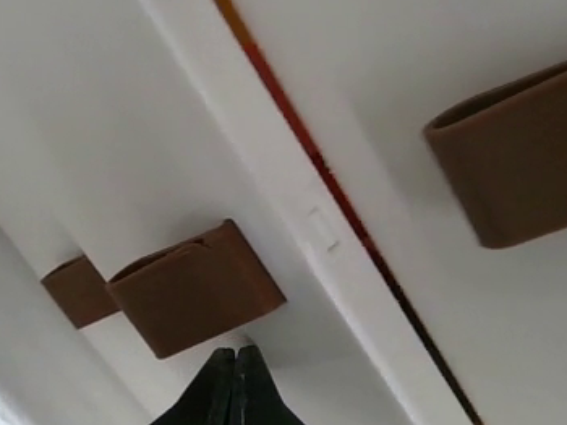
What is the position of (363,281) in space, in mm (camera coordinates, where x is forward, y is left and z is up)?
(122, -15, -13)

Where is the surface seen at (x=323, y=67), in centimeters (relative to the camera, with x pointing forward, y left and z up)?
(10.8, -0.6, 2.3)

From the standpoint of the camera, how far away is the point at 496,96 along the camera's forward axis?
93 millimetres

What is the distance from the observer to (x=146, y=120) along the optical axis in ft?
0.395

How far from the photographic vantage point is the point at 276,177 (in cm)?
11.4

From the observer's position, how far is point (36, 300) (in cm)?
23.3

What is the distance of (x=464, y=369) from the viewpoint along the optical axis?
0.420 feet

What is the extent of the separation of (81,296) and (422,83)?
0.431 ft

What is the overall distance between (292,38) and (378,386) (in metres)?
0.069

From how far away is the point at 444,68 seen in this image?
3.79 inches

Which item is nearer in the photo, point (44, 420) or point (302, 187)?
point (302, 187)

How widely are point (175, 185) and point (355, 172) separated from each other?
0.036 meters

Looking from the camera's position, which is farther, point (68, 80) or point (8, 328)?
point (8, 328)

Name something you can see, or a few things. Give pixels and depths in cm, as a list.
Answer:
- brown handle (193, 289): 12.8 cm

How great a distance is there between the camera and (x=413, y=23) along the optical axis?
95 mm

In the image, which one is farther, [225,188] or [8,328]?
[8,328]

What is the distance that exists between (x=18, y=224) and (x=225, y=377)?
122mm

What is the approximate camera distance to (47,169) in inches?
6.13
